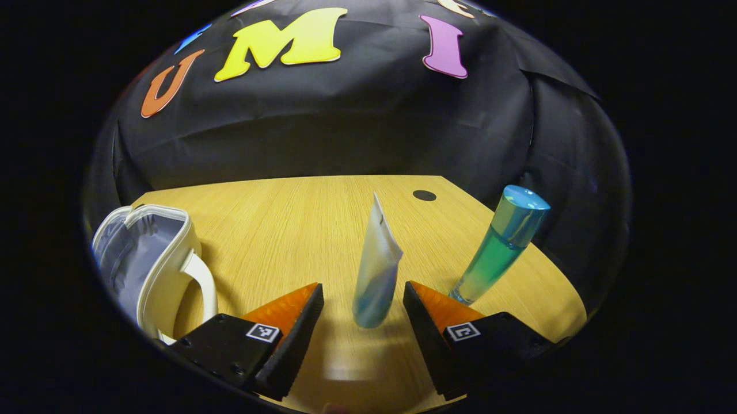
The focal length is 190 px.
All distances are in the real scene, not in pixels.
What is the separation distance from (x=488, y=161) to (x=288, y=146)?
59.3 centimetres

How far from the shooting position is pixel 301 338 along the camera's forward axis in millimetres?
73

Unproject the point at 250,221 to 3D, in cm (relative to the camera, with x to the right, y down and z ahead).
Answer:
(-20.0, 2.5, 26.5)

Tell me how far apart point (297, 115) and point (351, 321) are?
0.43 meters

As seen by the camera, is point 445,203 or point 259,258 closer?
point 259,258

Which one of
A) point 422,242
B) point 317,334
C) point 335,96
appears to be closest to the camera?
point 317,334

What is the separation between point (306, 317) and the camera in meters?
0.09

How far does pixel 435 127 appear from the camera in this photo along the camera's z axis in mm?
410

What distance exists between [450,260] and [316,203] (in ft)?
0.82

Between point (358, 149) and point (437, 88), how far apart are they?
0.28m

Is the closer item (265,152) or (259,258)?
(259,258)

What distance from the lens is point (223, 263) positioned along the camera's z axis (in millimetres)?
179

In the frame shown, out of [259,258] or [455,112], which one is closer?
[259,258]

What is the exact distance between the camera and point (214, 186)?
1.222ft

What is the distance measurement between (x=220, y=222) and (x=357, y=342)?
1.015ft

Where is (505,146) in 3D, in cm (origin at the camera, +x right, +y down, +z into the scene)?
(47.0, -24.2, 46.0)

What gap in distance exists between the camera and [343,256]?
0.724 ft

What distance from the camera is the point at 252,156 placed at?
0.37m

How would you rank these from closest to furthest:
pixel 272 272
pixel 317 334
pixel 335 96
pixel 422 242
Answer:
pixel 317 334 < pixel 272 272 < pixel 422 242 < pixel 335 96

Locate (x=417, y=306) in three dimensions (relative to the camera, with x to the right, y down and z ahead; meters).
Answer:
(0.033, 0.074, 0.102)

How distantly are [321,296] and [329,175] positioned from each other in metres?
0.36

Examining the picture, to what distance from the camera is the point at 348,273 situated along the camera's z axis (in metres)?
0.20

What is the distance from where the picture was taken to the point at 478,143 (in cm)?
45.0
